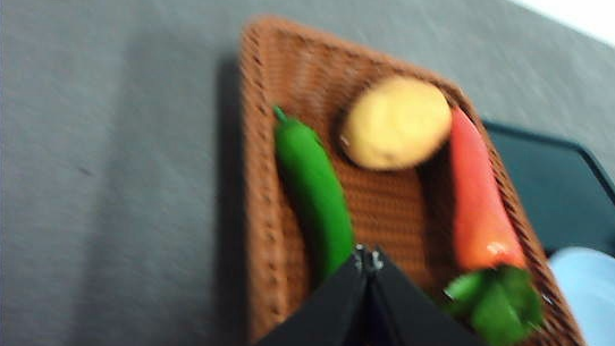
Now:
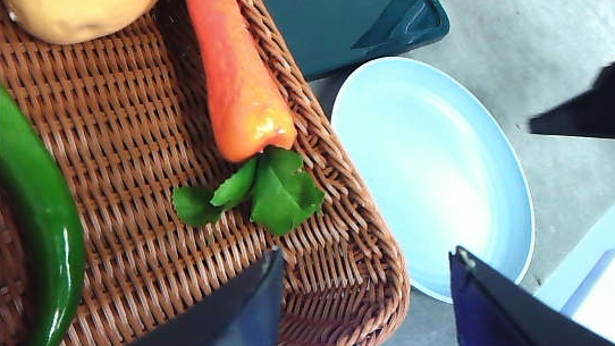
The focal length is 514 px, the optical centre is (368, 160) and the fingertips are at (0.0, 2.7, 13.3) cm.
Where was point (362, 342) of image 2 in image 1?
out of view
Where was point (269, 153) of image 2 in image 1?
[499, 271]
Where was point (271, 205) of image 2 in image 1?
[494, 315]
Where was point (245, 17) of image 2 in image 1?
[493, 176]
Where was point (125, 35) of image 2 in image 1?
[400, 177]
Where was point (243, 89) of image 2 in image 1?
[487, 216]
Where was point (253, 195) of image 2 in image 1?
[479, 304]
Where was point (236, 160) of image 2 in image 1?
[472, 267]
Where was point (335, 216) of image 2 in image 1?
out of view
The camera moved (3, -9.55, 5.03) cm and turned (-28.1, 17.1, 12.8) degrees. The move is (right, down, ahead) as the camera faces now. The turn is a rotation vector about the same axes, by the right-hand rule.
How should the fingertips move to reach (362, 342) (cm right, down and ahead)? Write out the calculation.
Same point in image 1: out of view, so can't triangulate
Depth by eye: about 24.5 cm
Right of the camera = (x - centre x) * depth / focal length = (362 - 368) * 24.5 / 514 = -0.3 cm
Down from the camera = (y - centre y) * depth / focal length = (342 - 160) * 24.5 / 514 = 8.7 cm
From the fingertips = (right, down, depth) - fingertips = (-0.3, 8.7, 24.5) - (0.0, 2.7, 13.3) = (-0.3, 6.0, 11.2) cm
Would the fingertips close on that exact spot? no
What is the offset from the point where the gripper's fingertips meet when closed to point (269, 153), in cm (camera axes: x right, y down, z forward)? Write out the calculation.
Same point in image 1: (499, 271)
Lens distortion: small
Without the rotation = (499, 271) rotated by (28.1, -17.1, -12.8) degrees = (335, 0)
Disparity in y = 0 - 153 = -153 px
Pixels from centre = 0 - 160 = -160 px
Depth = (focal length * move down - pixels from centre * move ahead) / disparity = (514 * (-9.55) - (-160) * 5.03) / (-153) = (-4908.7 - (-804.8)) / (-153) = -4103.9 / (-153) = 26.8 cm
Right of the camera = (x - centre x) * depth / focal length = (269 - 368) * 26.8 / 514 = -5.2 cm
Down from the camera = (y - centre y) * depth / focal length = (153 - 160) * 26.8 / 514 = -0.4 cm
From the fingertips = (right, down, depth) - fingertips = (-5.2, -0.4, 26.8) - (0.0, 2.7, 13.3) = (-5.2, -3.1, 13.5) cm
Would the fingertips close on that exact spot? no
